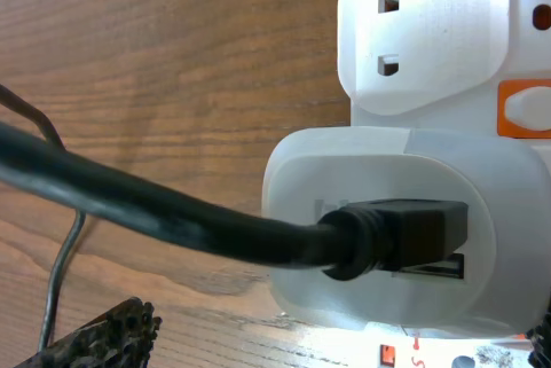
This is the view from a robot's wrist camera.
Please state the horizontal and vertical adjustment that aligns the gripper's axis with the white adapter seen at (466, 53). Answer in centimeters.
right: 3.9 centimeters, then up: 6.2 centimeters
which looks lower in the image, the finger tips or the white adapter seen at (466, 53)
the finger tips
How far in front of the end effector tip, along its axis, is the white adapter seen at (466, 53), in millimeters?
33 millimeters
